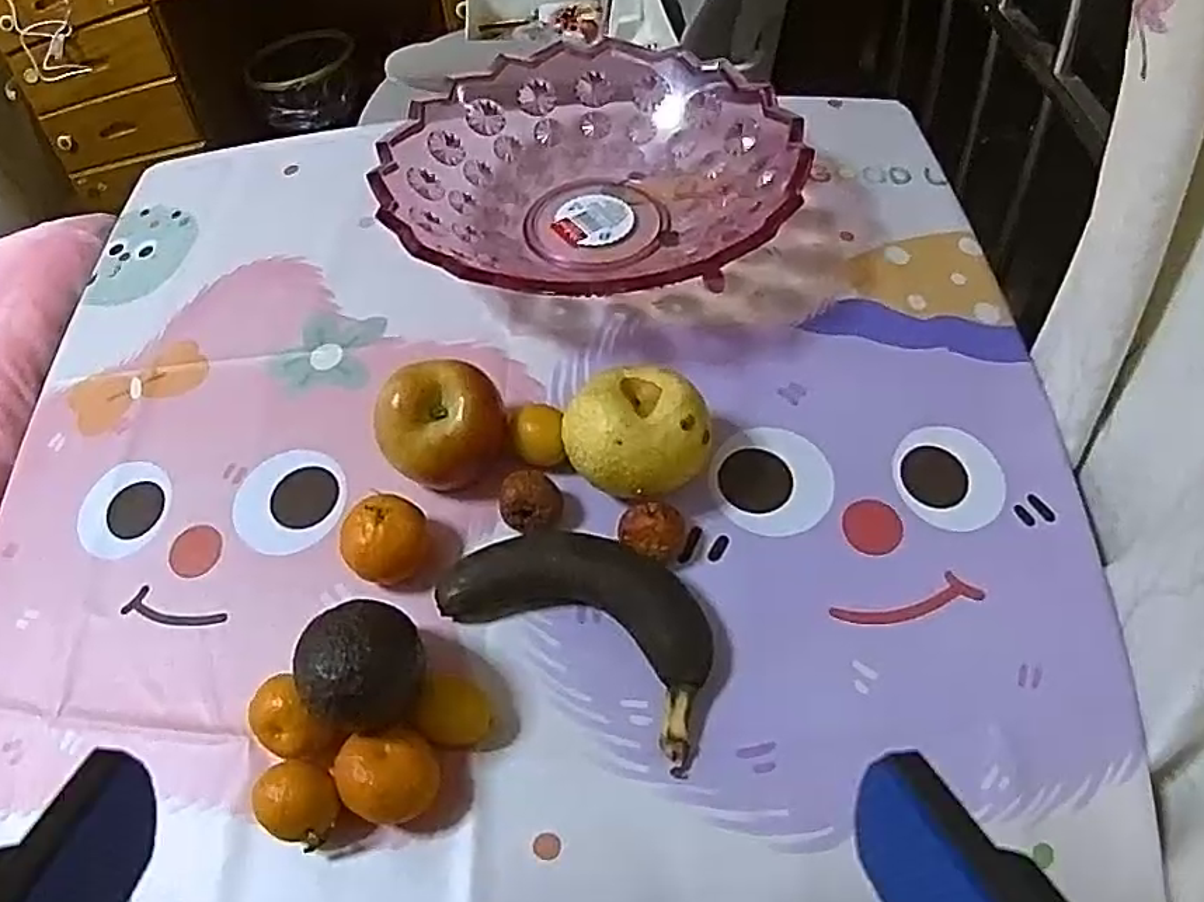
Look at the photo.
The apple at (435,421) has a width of 6.6 centimeters.
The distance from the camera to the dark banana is 40.1 centimeters.
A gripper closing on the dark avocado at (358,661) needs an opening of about 5.6 centimeters.
